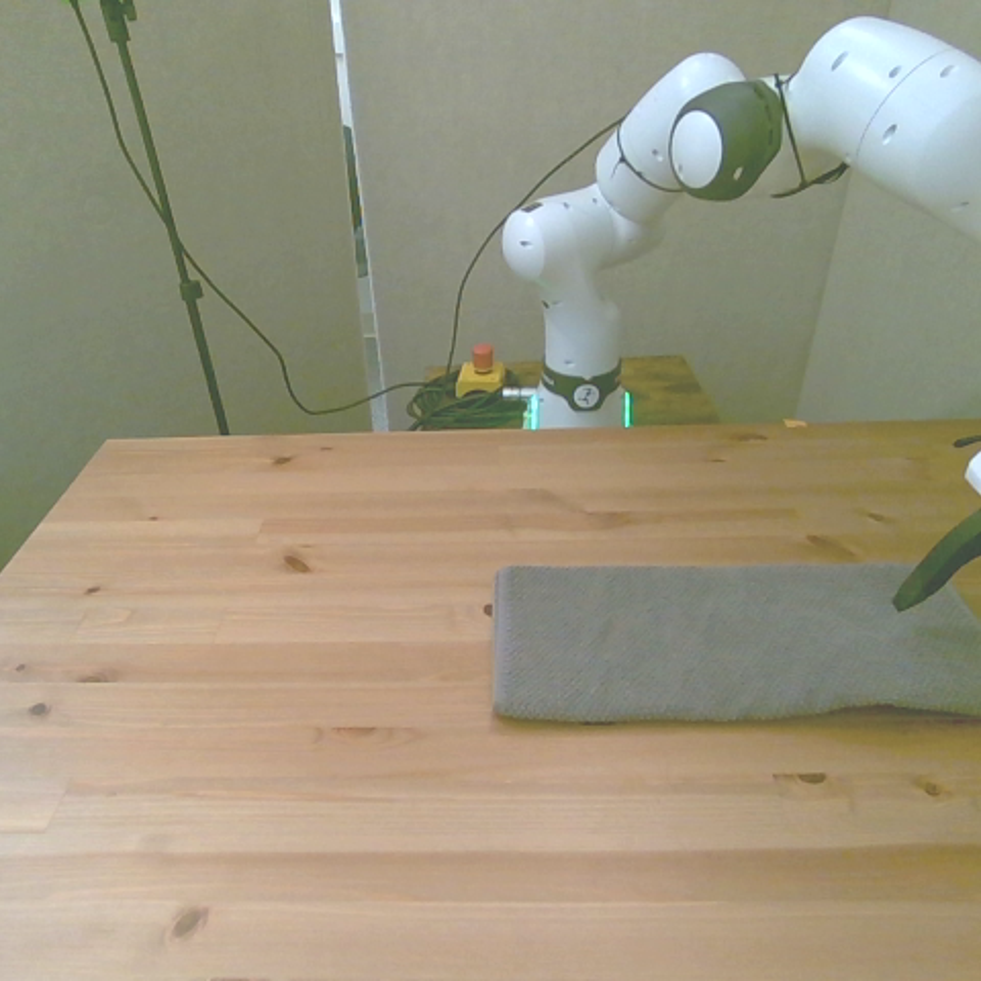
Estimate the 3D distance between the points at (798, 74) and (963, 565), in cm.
44.9
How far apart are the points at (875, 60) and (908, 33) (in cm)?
3.3
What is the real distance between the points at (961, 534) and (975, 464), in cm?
5.8
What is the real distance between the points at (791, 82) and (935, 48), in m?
0.115
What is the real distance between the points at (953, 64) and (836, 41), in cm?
9.9
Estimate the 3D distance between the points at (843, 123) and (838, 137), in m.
0.015
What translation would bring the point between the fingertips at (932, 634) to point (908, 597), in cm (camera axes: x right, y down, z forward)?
-3.2, -3.2, -2.3
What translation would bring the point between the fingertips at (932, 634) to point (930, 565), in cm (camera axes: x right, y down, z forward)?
-1.7, -5.7, -2.7
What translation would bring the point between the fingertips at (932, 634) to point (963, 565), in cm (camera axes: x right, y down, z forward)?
-0.4, -5.9, -4.4
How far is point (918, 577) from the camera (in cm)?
60.4
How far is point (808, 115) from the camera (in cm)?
70.7
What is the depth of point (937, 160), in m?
0.626
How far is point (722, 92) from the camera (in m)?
0.725
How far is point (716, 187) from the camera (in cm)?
76.2
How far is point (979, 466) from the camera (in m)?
0.555
